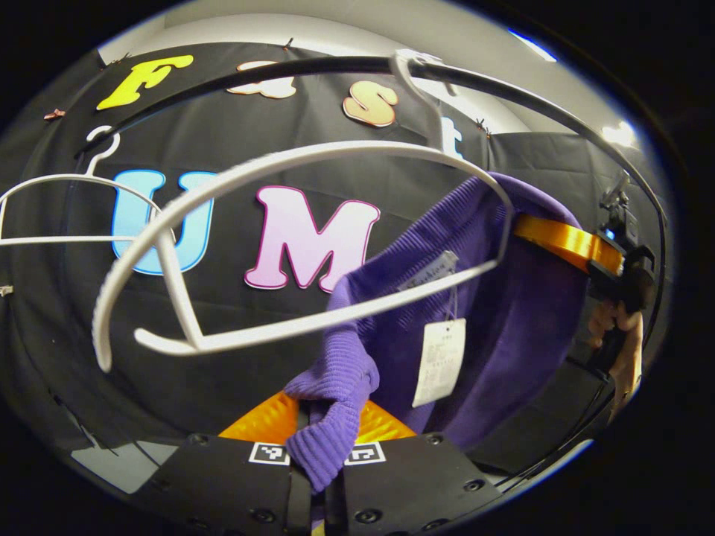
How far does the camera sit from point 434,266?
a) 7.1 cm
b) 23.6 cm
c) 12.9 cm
c) 12.9 cm
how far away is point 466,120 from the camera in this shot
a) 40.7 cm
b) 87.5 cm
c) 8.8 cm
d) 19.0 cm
b) 87.5 cm
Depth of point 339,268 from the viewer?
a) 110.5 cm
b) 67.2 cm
b) 67.2 cm
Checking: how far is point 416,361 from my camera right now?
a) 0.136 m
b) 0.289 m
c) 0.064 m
a) 0.136 m
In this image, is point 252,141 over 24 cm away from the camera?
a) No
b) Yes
b) Yes
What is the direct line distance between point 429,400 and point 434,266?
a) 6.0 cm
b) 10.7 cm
b) 10.7 cm
